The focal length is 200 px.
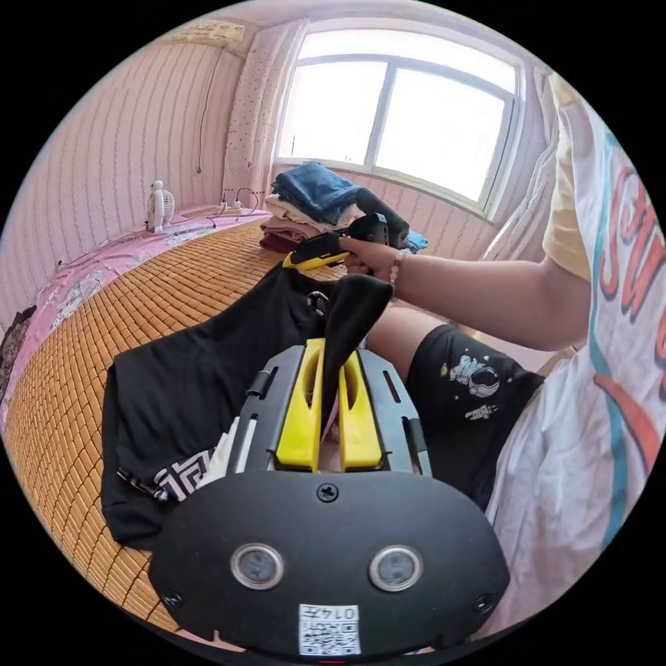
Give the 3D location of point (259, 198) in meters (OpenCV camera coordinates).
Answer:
(-0.709, -1.286, 1.442)

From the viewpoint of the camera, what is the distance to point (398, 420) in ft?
0.237

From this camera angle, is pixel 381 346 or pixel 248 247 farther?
pixel 248 247

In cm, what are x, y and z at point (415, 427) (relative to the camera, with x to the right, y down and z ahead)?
(3.2, 3.5, 7.0)

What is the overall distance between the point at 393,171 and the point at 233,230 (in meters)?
1.365

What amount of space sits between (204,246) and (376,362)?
88.3 cm

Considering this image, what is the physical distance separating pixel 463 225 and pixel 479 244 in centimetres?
19.6

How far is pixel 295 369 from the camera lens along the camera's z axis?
0.310ft

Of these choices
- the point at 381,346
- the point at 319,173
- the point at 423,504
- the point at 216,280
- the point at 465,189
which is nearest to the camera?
the point at 423,504

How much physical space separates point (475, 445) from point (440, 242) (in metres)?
1.584

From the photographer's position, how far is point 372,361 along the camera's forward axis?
0.103 metres

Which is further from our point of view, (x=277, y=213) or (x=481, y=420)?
(x=277, y=213)

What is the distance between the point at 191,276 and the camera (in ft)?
1.584

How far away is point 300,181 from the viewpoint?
56.2cm

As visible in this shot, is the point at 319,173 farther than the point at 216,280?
Yes

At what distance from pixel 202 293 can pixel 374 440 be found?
1.776 feet

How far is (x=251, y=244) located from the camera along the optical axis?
2.291 feet

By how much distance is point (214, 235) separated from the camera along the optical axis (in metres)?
0.746

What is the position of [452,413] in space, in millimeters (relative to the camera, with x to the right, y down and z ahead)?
(155, 100, 222)

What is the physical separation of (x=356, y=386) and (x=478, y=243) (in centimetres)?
172.7

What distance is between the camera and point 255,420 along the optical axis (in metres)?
0.070

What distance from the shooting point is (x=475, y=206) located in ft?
3.727

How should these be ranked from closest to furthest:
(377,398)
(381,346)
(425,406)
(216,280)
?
(377,398)
(425,406)
(381,346)
(216,280)
